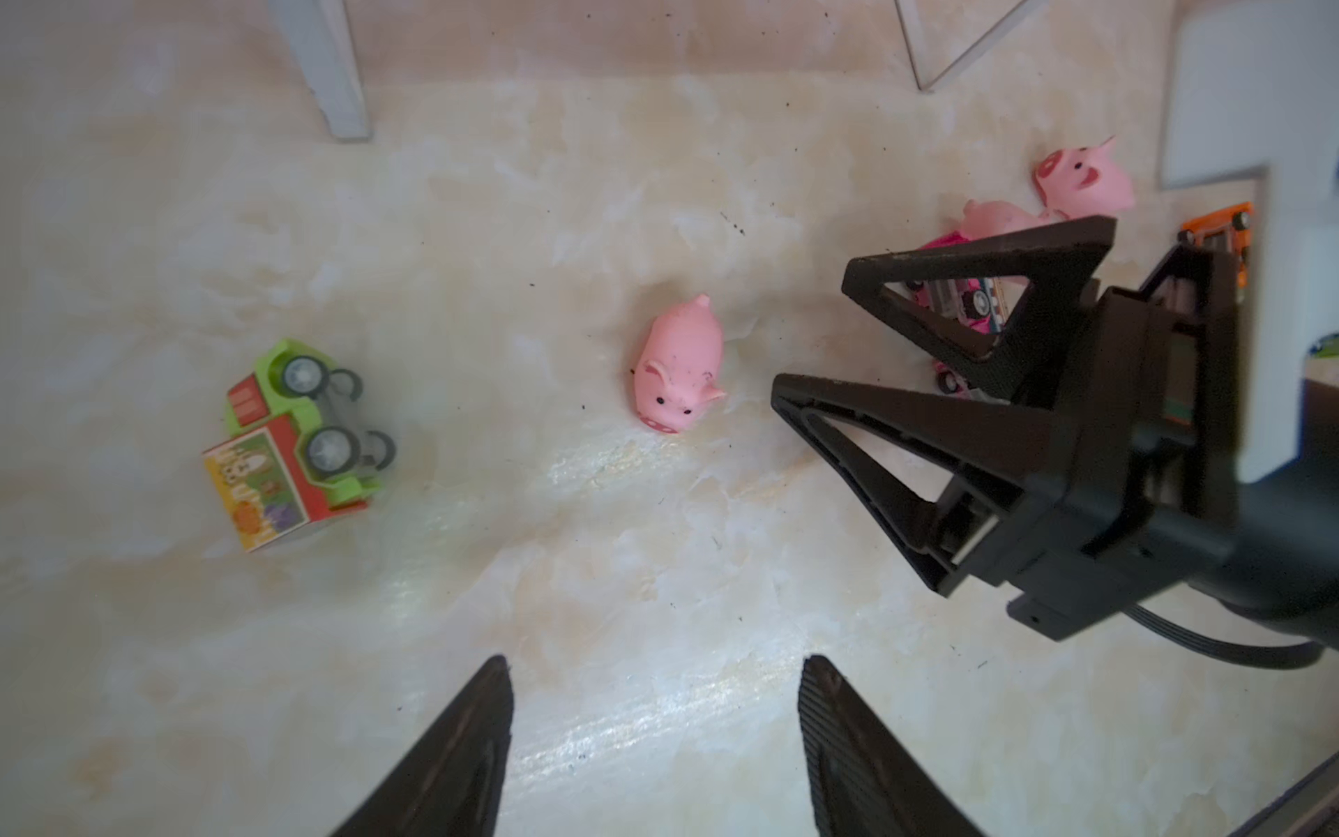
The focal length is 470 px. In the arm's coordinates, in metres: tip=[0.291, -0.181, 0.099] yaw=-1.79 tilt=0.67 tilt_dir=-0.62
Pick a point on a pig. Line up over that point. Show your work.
Pig: at (678, 367)
Where the gripper would land: (592, 585)
Error right in the picture ≈ 0.027 m
Error up in the picture ≈ 0.075 m
Picture right, in the arm's axes = (cos(yaw), sin(yaw)) = (cos(-1.79), sin(-1.79)) = (-0.217, -0.976)
Picture up, in the arm's axes = (-sin(yaw), cos(yaw)) = (0.976, -0.217)
Move = error right · picture right + error up · picture up = 0.027 · (-0.217, -0.976) + 0.075 · (0.976, -0.217) = (0.067, -0.043) m
New position = tip + move = (0.291, -0.181) + (0.067, -0.043) = (0.358, -0.224) m
Distance to move = √(0.067² + (-0.043)²) = 0.080 m
Lined up before the move (within 0.02 m)? 0.080 ≥ 0.02, so no
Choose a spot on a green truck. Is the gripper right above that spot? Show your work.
Green truck: at (293, 446)
Where the gripper would land: (592, 585)
Error right in the picture ≈ -0.089 m
Error up in the picture ≈ 0.046 m
Picture right, in the arm's axes = (cos(yaw), sin(yaw)) = (cos(-1.79), sin(-1.79)) = (-0.217, -0.976)
Picture up, in the arm's axes = (-sin(yaw), cos(yaw)) = (0.976, -0.217)
Move = error right · picture right + error up · picture up = -0.089 · (-0.217, -0.976) + 0.046 · (0.976, -0.217) = (0.064, 0.077) m
New position = tip + move = (0.291, -0.181) + (0.064, 0.077) = (0.355, -0.104) m
Distance to move = √(0.064² + 0.077²) = 0.100 m
Lined up (within 0.02 m)? 0.100 ≥ 0.02, so no
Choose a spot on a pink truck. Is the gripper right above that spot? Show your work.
Pink truck: at (963, 304)
Where the gripper would land: (592, 585)
Error right in the picture ≈ 0.168 m
Error up in the picture ≈ 0.112 m
Picture right, in the arm's axes = (cos(yaw), sin(yaw)) = (cos(-1.79), sin(-1.79)) = (-0.217, -0.976)
Picture up, in the arm's axes = (-sin(yaw), cos(yaw)) = (0.976, -0.217)
Move = error right · picture right + error up · picture up = 0.168 · (-0.217, -0.976) + 0.112 · (0.976, -0.217) = (0.073, -0.188) m
New position = tip + move = (0.291, -0.181) + (0.073, -0.188) = (0.364, -0.369) m
Distance to move = √(0.073² + (-0.188)²) = 0.202 m
Lined up (within 0.02 m)? 0.202 ≥ 0.02, so no
